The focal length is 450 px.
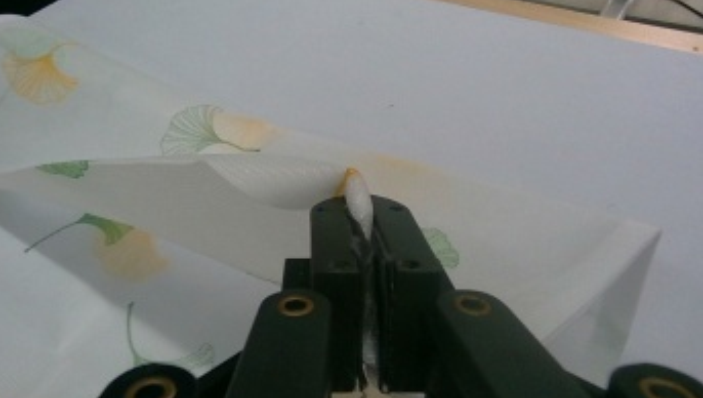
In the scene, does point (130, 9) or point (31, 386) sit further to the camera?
point (130, 9)

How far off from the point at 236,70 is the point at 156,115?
6.8cm

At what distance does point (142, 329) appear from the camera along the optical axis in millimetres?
191

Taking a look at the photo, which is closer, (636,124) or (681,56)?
(636,124)

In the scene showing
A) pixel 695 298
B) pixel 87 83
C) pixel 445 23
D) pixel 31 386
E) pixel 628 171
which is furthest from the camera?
pixel 445 23

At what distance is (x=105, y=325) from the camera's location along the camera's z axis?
0.634 ft

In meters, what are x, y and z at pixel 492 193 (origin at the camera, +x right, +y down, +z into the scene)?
(0.073, -0.002, 0.237)

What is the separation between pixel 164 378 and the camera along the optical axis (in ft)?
0.20

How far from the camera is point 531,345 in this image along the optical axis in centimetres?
6.6

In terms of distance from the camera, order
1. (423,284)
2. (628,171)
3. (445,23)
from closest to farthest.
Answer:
(423,284) → (628,171) → (445,23)

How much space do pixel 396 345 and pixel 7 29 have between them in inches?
14.09

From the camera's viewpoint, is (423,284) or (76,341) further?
(76,341)

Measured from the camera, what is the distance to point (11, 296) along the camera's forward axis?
0.20 metres

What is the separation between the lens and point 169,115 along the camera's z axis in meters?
0.28

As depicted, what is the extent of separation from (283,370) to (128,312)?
0.552 ft

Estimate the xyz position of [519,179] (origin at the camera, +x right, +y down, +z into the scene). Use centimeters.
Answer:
(8.9, -1.0, 24.5)

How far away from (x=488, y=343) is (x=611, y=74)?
0.29 metres

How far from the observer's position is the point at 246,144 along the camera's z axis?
0.878ft

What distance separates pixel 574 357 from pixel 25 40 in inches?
14.79

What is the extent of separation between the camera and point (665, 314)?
197 millimetres

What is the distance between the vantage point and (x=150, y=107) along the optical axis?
0.930 ft

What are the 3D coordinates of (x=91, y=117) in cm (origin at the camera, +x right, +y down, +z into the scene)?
(-16.8, -5.2, 27.6)

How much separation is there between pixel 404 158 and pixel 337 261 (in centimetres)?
17.7
